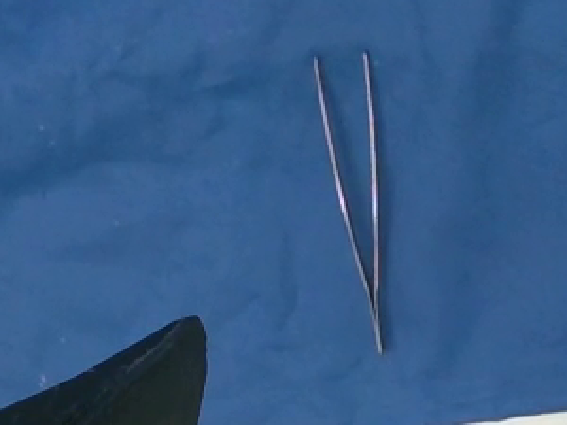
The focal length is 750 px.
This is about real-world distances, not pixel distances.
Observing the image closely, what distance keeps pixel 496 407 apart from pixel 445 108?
140 mm

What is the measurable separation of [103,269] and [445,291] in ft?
0.52

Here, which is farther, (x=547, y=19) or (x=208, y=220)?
(x=208, y=220)

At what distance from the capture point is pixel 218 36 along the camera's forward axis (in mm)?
313

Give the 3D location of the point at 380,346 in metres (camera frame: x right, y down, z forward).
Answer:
(0.045, 0.062, 0.341)

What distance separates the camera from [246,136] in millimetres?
325

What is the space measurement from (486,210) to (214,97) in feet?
0.41

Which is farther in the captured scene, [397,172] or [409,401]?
[409,401]

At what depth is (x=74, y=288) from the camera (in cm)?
36.9

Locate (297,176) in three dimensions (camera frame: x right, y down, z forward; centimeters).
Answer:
(0.7, -1.5, 32.6)

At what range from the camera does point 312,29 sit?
30.4 centimetres

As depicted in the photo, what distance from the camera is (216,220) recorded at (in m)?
0.34

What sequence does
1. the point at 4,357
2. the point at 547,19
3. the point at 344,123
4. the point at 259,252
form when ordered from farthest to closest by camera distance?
the point at 4,357 → the point at 259,252 → the point at 344,123 → the point at 547,19

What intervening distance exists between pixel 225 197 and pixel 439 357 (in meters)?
0.12

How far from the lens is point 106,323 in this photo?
1.219ft

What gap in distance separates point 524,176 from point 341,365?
124 mm

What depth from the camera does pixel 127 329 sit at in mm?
370

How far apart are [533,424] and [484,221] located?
11.1 cm

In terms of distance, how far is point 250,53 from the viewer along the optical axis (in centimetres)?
31.2

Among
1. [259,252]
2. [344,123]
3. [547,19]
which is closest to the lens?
[547,19]

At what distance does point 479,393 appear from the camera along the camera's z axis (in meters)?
0.33

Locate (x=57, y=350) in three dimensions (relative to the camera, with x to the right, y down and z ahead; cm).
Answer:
(-10.9, 6.8, 38.2)

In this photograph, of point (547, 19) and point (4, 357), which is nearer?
point (547, 19)
